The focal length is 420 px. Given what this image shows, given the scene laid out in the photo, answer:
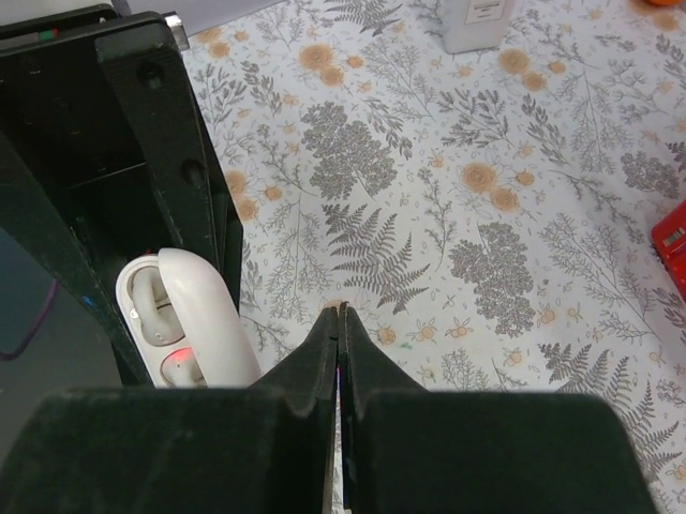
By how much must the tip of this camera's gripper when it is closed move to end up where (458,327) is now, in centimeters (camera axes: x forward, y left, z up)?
(30.4, -12.5, -5.1)

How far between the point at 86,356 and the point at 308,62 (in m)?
0.464

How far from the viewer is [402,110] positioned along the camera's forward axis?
542 millimetres

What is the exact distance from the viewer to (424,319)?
0.458m

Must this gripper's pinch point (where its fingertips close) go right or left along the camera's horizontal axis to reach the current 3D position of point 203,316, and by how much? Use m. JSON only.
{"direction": "left", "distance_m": 0.042}

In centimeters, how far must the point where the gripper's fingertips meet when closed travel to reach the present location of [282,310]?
33.2

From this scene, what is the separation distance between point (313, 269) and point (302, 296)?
0.033m

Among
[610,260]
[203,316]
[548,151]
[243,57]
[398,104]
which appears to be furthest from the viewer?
[243,57]

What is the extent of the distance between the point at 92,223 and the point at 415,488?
169 millimetres

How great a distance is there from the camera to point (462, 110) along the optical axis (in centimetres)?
53.6

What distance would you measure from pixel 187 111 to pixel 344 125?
16.86 inches

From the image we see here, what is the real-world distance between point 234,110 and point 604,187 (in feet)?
1.548

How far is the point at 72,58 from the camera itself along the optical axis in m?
0.125

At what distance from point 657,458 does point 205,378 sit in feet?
1.520

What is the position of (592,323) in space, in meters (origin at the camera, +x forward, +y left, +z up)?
(0.444, -0.264, -0.066)

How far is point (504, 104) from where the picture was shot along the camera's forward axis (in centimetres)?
53.4

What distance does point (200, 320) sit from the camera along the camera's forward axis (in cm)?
13.0

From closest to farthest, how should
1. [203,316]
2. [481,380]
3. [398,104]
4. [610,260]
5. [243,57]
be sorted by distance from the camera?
[203,316] → [481,380] → [610,260] → [398,104] → [243,57]

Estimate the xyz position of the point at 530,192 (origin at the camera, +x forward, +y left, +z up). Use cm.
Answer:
(49.5, -22.0, 8.2)

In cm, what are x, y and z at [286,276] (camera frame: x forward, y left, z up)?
(48.4, 6.5, -1.7)

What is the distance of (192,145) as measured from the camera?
141 millimetres

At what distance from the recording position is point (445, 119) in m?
0.533

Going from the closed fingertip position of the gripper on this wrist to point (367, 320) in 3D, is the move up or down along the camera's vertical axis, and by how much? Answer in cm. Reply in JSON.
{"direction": "down", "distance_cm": 4.6}

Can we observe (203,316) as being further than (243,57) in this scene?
No

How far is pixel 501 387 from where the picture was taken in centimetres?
43.1

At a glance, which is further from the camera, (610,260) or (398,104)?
(398,104)

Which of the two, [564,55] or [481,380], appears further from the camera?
[564,55]
